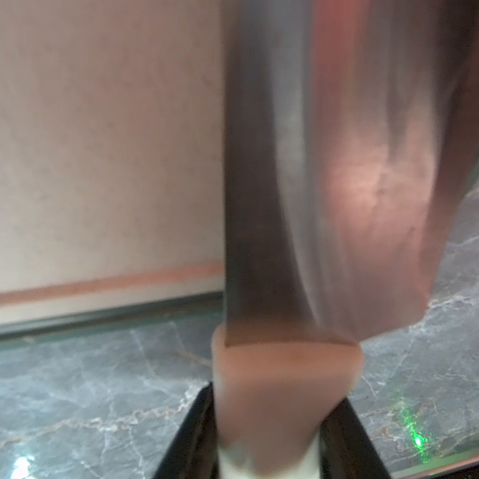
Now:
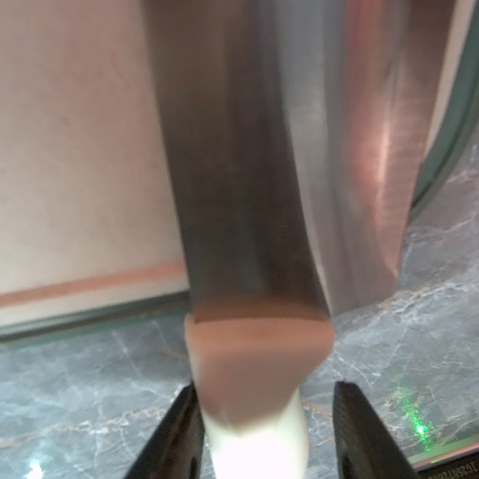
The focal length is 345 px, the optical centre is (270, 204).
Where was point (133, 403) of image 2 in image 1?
[144, 402]
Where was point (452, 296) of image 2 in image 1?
[459, 309]
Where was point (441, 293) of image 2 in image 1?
[449, 306]
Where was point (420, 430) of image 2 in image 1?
[418, 442]
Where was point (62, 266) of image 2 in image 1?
[93, 264]
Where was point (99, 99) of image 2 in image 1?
[144, 105]
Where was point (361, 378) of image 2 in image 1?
[366, 386]
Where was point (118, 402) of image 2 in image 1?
[129, 400]
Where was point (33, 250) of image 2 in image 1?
[67, 247]
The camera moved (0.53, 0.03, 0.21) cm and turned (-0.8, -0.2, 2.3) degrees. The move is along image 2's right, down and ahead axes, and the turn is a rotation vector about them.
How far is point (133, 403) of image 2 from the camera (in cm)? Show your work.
In image 1: (144, 402)
Lens distortion: small, but non-square pixels can throw off triangulation
Estimated depth: about 10.2 cm
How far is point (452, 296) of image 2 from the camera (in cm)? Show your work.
In image 1: (459, 309)
Lens distortion: small, but non-square pixels can throw off triangulation
Estimated depth: about 11.4 cm
